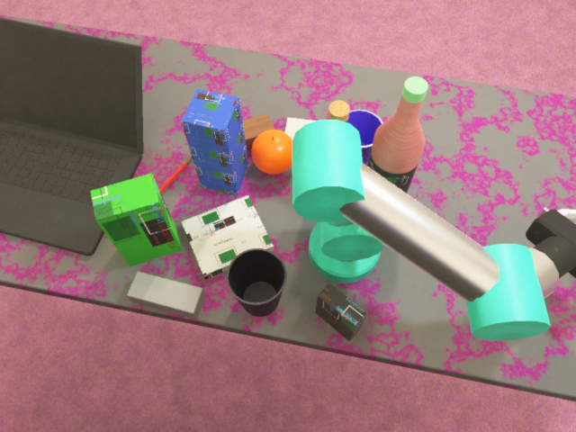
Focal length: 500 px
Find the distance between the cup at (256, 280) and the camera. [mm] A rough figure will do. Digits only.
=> 836
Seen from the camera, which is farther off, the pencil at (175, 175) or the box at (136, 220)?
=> pencil
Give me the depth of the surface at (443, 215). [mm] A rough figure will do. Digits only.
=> 902
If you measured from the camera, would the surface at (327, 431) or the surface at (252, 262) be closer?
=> surface at (252, 262)
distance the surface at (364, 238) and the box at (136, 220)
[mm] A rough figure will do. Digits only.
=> 336
